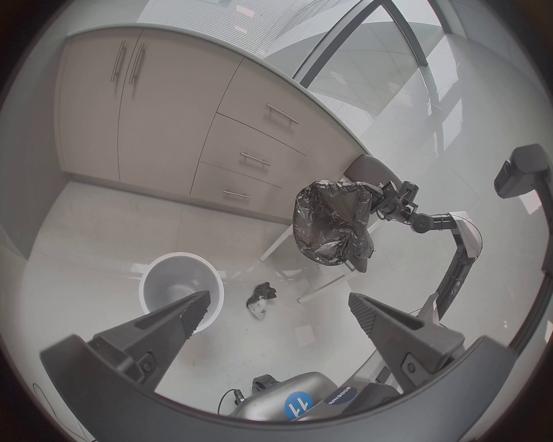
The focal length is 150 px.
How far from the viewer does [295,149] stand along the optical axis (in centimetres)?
65.0

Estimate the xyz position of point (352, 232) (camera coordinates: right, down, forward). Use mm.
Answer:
(218, 30, 398)

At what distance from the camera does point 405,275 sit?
2.633ft

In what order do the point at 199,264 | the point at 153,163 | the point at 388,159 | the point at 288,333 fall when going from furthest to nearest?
the point at 388,159
the point at 288,333
the point at 153,163
the point at 199,264

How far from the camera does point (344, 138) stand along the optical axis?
64.4 cm

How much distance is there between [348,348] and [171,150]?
4.850 feet

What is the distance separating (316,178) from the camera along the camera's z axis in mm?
831

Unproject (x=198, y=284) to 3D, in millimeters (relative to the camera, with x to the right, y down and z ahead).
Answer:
(-301, 241, 503)

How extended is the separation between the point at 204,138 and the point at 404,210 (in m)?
0.74

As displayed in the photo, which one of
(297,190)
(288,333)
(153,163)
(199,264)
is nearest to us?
(199,264)

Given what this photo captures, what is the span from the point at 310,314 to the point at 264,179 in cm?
81.2

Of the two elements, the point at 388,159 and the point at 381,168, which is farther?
the point at 388,159

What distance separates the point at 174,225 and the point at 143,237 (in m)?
0.17

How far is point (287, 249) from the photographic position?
1039 millimetres

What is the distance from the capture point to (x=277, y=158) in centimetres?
67.1

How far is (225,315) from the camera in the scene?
21.88 inches

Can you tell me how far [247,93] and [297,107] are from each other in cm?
20.0

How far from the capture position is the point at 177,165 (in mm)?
558

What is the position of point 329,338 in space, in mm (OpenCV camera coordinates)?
(322, 712, 729)

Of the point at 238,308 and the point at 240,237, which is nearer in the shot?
the point at 238,308

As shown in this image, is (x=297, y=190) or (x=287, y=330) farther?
(x=297, y=190)

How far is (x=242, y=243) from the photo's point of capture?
2.818ft

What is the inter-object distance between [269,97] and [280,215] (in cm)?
71.4
